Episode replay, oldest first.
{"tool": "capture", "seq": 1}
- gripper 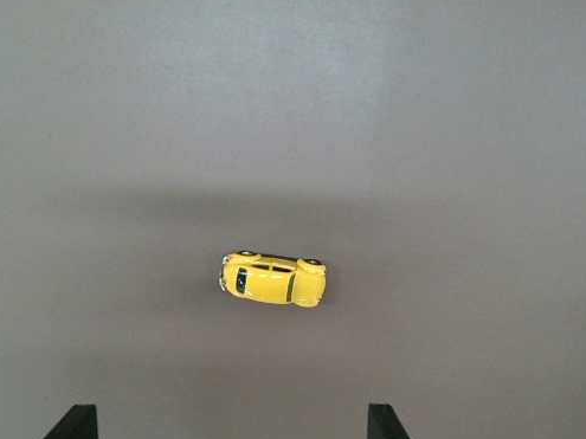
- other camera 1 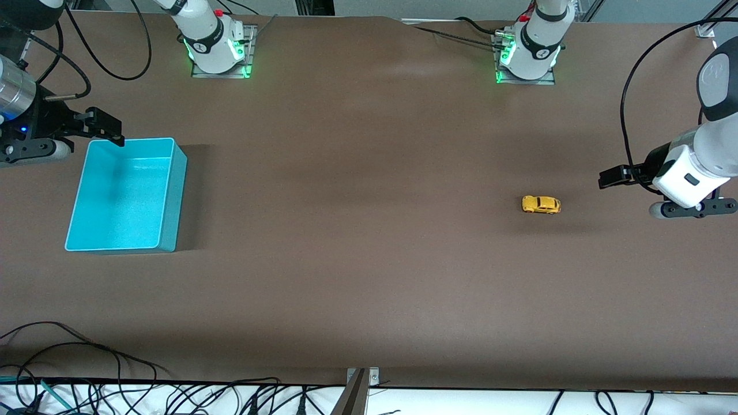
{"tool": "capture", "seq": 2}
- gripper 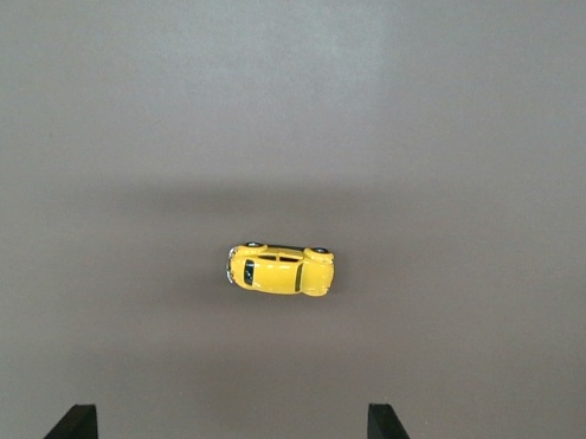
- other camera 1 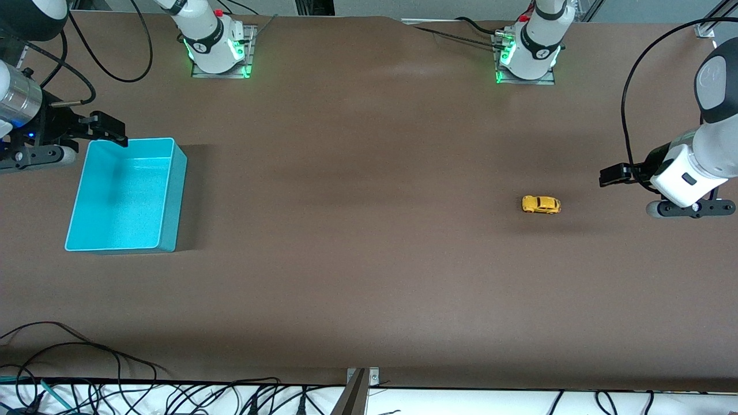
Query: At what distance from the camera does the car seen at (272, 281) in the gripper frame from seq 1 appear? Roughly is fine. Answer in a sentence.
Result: Relative to the camera, the car seen at (272, 281) in the gripper frame from seq 1 sits at a depth of 451 mm.
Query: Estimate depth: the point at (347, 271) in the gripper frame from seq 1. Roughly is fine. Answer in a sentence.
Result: The point at (347, 271) in the gripper frame from seq 1 lies at roughly 491 mm from the camera.
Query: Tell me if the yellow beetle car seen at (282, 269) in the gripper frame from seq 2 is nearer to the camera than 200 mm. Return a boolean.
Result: False
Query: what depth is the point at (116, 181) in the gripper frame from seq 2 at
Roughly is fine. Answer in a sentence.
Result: The camera is separated from the point at (116, 181) in the gripper frame from seq 2 by 455 mm.
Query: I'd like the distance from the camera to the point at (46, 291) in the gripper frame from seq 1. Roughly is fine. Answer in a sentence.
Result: The point at (46, 291) in the gripper frame from seq 1 sits 473 mm from the camera.
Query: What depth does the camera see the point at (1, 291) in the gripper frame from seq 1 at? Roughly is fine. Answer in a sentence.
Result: The point at (1, 291) in the gripper frame from seq 1 is at a depth of 470 mm.
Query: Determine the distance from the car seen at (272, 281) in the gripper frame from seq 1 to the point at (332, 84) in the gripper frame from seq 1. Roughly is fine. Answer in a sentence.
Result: distance from the car seen at (272, 281) in the gripper frame from seq 1 to the point at (332, 84) in the gripper frame from seq 1 is roughly 199 mm
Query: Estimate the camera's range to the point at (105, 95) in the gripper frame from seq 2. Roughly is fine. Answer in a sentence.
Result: The point at (105, 95) in the gripper frame from seq 2 sits 437 mm from the camera.
